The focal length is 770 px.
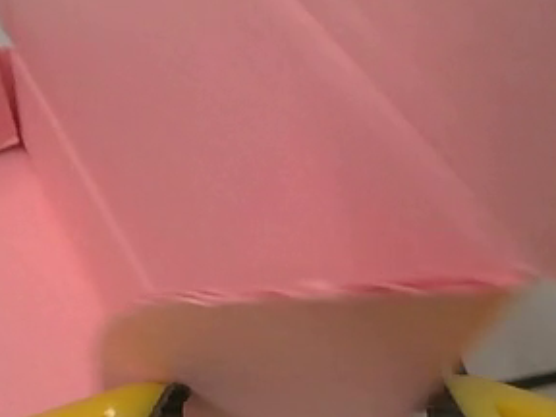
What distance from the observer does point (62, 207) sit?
20.9 centimetres

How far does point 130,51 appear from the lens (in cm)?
12.7

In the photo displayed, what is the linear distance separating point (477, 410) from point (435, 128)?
0.105ft

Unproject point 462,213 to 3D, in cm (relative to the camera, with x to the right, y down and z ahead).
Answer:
(1.7, 0.0, 7.0)

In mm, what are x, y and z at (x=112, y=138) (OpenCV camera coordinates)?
(-33, -14, 152)

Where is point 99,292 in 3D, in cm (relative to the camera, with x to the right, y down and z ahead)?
(-4.8, 2.2, 20.7)

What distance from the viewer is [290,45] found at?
0.277 ft

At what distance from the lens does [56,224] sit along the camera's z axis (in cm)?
21.8

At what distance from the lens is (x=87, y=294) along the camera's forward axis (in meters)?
0.209

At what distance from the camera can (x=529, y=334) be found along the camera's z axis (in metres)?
0.219

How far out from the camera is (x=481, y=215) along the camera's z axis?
6.8 cm

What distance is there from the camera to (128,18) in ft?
0.401

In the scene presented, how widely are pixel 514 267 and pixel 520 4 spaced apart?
0.023m

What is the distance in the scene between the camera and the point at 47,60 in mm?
173
